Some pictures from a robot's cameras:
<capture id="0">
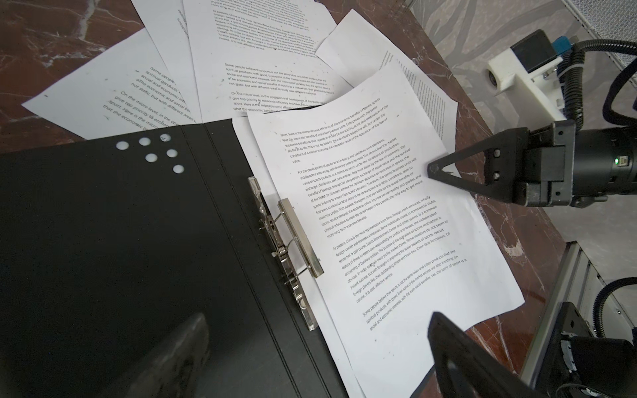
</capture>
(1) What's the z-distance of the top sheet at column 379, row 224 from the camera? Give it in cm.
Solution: 26.1
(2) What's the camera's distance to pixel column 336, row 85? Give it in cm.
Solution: 33.0
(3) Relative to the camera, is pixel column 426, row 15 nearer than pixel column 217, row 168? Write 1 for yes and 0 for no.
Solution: 0
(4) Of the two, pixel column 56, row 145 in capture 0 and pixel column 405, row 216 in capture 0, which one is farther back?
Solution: pixel column 405, row 216 in capture 0
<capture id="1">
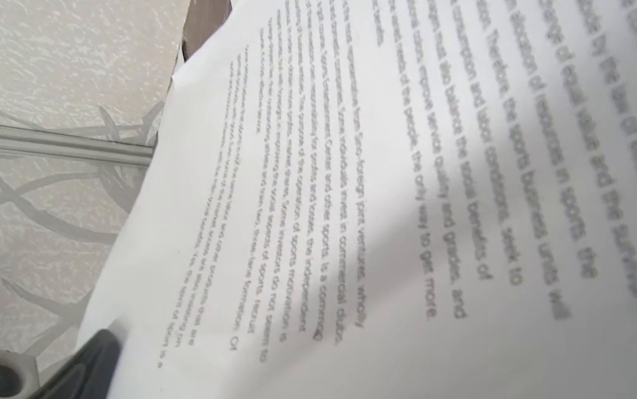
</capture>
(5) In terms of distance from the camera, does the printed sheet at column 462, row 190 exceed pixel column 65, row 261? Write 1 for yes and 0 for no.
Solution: 0
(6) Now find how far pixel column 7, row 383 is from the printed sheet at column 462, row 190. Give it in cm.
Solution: 24.1
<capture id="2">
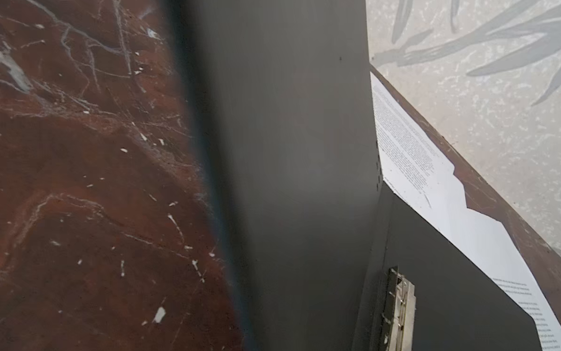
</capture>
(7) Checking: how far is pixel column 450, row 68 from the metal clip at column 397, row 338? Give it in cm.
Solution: 47.5
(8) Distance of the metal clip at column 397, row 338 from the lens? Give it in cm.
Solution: 22.9
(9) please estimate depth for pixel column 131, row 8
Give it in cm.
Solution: 28.7
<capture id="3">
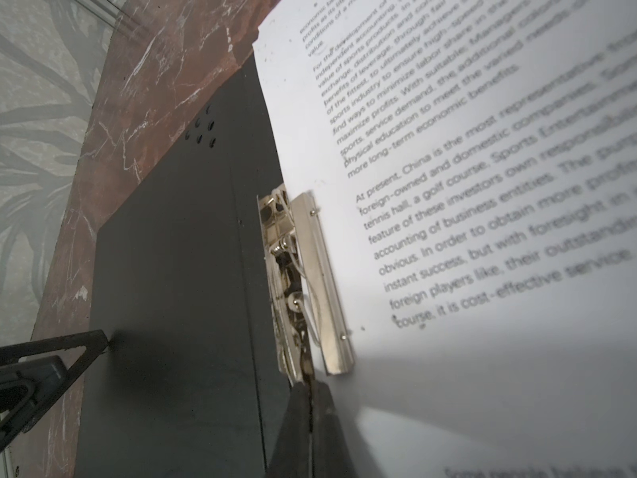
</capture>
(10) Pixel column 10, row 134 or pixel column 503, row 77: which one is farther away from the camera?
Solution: pixel column 10, row 134
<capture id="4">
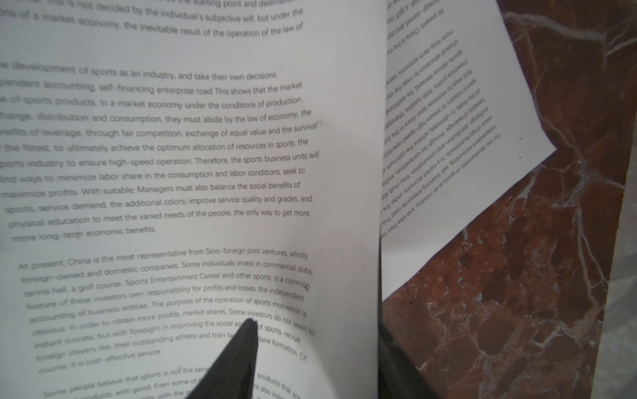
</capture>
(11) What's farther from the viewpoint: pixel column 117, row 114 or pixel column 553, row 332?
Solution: pixel column 553, row 332
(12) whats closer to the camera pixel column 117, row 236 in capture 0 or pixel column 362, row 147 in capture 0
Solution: pixel column 117, row 236 in capture 0
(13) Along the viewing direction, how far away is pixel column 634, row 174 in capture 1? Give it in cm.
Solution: 7.9
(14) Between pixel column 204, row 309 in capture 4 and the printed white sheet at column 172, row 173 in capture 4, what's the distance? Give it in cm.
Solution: 7.2
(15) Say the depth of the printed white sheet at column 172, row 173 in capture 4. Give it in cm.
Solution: 11.4
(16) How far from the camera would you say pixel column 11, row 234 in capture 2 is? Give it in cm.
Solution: 14.6
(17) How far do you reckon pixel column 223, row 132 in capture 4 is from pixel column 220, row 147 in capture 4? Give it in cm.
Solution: 0.8
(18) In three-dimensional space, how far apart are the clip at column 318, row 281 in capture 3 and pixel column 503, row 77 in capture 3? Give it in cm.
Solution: 8.6
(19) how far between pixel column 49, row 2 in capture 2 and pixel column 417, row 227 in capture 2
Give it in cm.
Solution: 36.3
